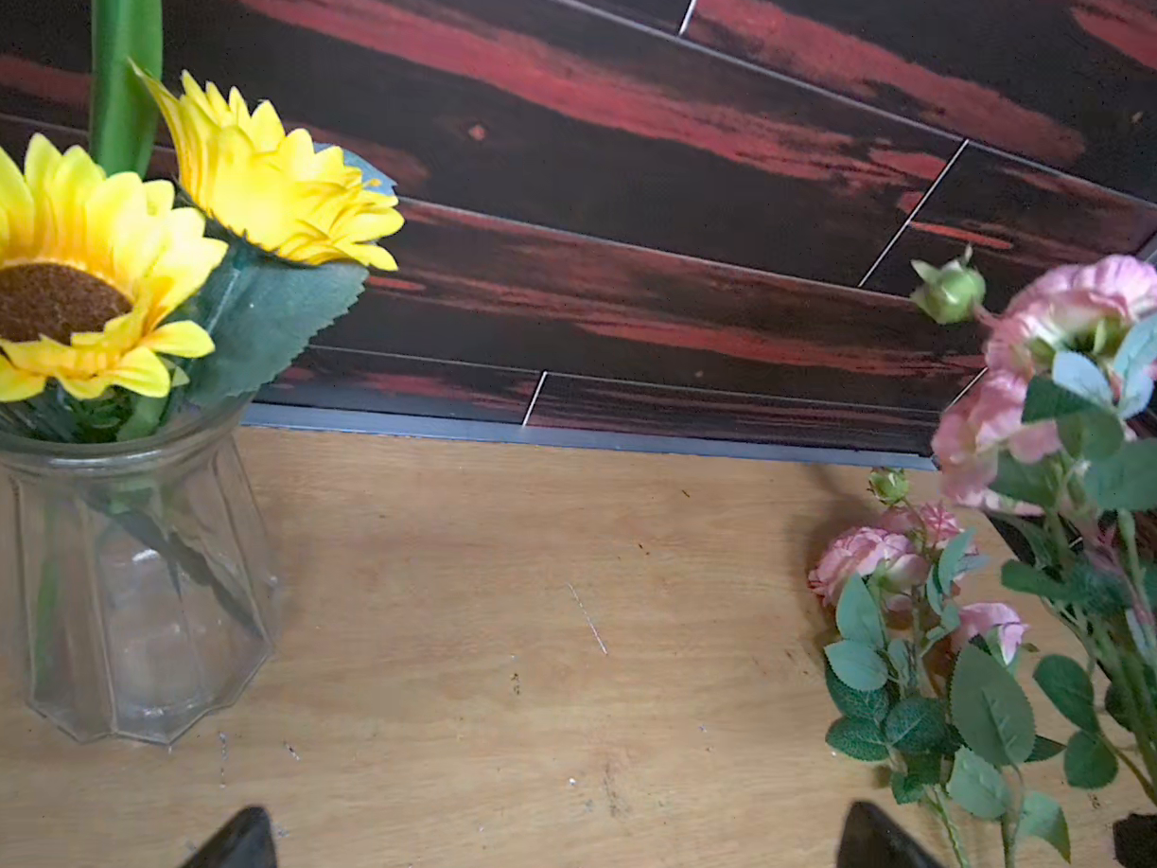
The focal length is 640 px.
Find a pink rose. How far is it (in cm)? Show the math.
Position in the image: (1105, 294)
Edge pixels: (1067, 266), (1094, 347)
Span in the image = sqrt((1094 - 1067)^2 + (347 - 266)^2) = 85 px
True span: about 3.6 cm
Distance from the camera = focal length * true span / span in the image = 640 * 3.6 / 85 = 27.1 cm
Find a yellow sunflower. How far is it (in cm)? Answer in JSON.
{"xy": [59, 256], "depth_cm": 16.5}
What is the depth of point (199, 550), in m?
0.24
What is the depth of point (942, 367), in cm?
60.6
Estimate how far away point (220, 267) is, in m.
0.18
